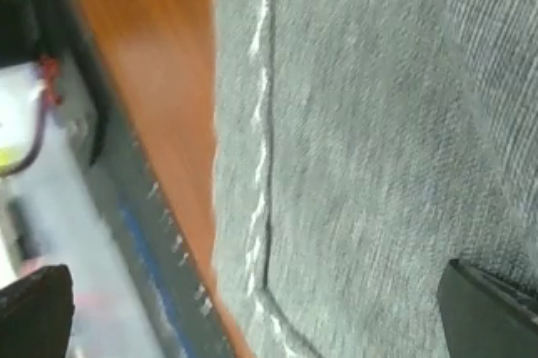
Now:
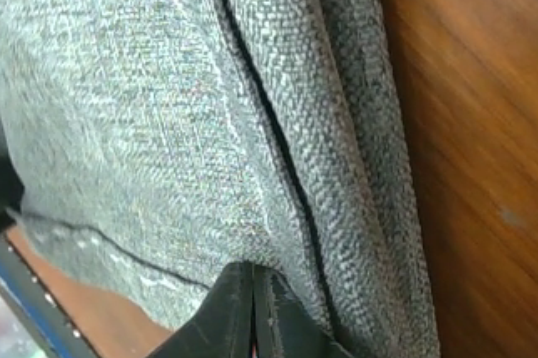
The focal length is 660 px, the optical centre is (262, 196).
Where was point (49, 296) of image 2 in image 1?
out of view
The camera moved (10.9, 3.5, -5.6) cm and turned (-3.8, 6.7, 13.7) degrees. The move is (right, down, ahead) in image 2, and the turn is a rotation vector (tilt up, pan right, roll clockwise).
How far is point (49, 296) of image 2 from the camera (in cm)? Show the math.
Same point in image 1: out of view, so can't triangulate
Depth: about 36.3 cm
